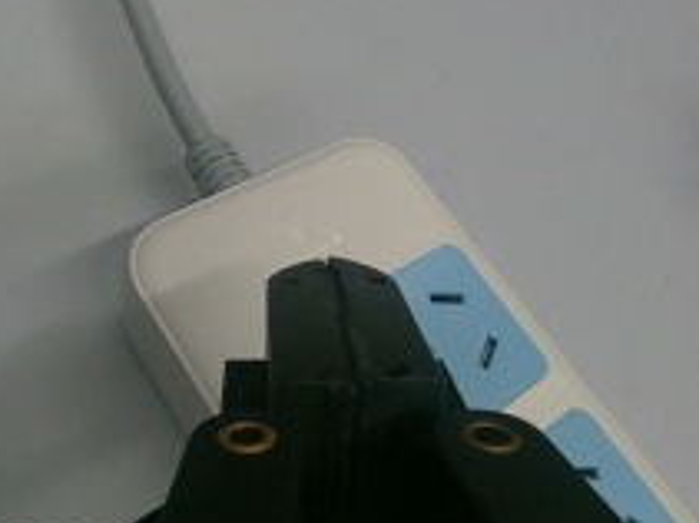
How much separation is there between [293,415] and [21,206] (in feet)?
0.37

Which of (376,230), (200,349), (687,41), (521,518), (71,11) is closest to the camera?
(521,518)

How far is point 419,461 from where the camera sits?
78mm

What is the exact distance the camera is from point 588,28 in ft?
0.85

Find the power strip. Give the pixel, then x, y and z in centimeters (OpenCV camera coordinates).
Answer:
(319,220), at (-0.7, -0.9, 15.1)

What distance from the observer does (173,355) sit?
0.13 metres

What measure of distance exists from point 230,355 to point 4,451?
52mm

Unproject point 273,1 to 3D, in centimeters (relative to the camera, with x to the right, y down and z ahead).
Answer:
(-2.4, -7.9, 21.8)

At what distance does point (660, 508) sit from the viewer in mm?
145

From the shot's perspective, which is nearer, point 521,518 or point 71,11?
point 521,518

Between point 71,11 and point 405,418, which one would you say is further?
point 71,11

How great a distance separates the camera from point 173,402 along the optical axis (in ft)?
0.47

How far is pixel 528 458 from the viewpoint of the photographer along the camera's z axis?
0.07 metres

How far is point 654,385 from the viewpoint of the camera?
19.6 cm

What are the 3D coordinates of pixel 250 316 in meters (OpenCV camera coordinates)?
(-0.019, 0.010, 0.136)

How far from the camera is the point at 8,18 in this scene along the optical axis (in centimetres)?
18.4

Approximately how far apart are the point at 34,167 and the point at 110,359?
0.174 feet

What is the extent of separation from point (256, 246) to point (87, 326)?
0.144 feet
